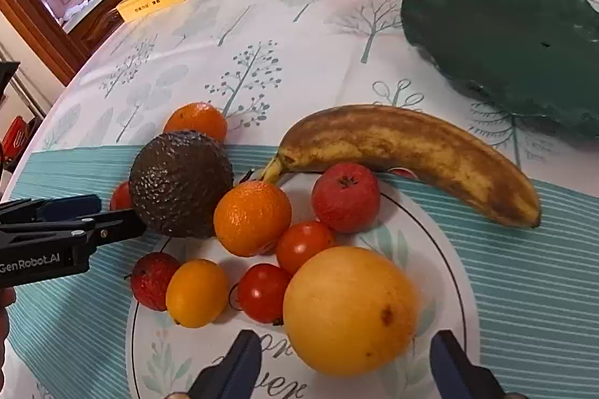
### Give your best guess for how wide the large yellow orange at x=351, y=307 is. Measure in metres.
approx. 0.051 metres

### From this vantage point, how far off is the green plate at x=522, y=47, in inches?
approx. 7.9 inches

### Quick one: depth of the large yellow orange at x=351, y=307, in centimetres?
approx. 11.2 centimetres

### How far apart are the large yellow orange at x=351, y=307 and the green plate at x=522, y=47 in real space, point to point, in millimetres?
approx. 248 millimetres

